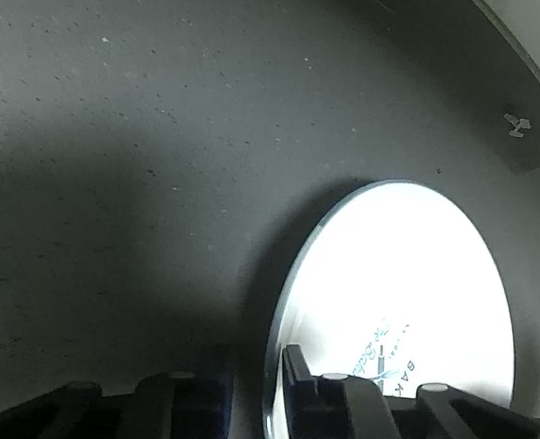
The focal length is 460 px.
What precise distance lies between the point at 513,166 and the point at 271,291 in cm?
27.4

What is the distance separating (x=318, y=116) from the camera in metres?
0.215

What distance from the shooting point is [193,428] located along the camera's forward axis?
0.098 meters

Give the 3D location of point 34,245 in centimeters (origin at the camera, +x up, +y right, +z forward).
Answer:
(-0.7, -7.4, 13.2)

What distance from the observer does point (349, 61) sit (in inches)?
9.43

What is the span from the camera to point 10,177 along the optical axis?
0.428ft

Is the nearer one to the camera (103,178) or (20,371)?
(20,371)

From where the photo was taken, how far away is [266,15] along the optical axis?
210 millimetres

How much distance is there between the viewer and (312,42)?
0.226 metres

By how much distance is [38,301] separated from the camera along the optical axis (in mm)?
129

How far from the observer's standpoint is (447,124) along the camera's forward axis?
0.287 m

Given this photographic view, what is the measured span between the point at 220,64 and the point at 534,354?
0.318 meters

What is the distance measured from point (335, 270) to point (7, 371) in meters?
0.130

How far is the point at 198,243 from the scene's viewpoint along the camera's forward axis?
0.166 meters

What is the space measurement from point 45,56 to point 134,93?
37 mm

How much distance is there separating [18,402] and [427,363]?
184 millimetres

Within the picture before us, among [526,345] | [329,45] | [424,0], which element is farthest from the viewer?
[526,345]

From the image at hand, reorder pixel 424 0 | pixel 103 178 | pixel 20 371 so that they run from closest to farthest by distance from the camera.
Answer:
pixel 20 371, pixel 103 178, pixel 424 0

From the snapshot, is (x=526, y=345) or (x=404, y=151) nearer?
(x=404, y=151)

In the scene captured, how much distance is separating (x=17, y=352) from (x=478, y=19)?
33.3 cm

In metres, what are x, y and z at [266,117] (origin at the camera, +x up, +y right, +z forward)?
(0.044, -0.001, 0.196)

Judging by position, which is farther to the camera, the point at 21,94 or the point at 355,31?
the point at 355,31

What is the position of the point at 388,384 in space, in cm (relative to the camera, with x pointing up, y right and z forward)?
(-7.5, 5.5, 19.7)
